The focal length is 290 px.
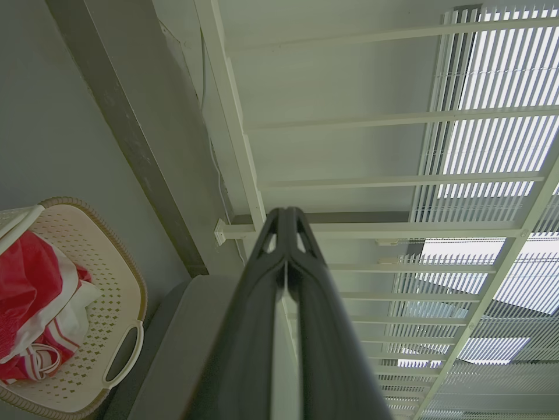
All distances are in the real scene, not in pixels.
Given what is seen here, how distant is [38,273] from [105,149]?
1.064ft

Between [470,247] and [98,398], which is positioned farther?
[470,247]

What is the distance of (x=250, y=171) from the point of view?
843mm

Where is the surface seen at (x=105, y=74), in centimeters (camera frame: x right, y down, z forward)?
(-35.5, -27.6, 55.9)

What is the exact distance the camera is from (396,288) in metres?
1.21

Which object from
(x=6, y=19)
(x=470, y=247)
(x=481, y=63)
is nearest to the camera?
(x=6, y=19)

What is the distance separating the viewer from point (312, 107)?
0.88 m

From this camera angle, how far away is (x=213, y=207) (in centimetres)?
101.8

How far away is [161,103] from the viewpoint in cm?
71.9

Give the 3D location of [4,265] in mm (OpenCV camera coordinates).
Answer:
(-352, 71, 349)

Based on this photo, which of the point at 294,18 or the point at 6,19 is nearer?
the point at 6,19

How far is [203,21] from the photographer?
59.5cm

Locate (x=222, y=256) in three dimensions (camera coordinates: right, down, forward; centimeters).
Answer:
(-21.8, 17.5, 109.1)

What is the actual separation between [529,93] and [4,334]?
113.7cm

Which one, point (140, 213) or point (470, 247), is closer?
point (140, 213)

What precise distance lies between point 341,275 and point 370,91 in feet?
2.43

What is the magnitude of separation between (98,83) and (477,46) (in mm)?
858

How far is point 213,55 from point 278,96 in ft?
0.90

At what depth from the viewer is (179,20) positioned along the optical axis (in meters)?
0.75

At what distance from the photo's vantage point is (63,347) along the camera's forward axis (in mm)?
466

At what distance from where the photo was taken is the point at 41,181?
47.8 centimetres

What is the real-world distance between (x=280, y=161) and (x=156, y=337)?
66.5cm

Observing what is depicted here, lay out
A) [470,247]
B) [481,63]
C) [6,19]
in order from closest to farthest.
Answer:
[6,19] < [481,63] < [470,247]
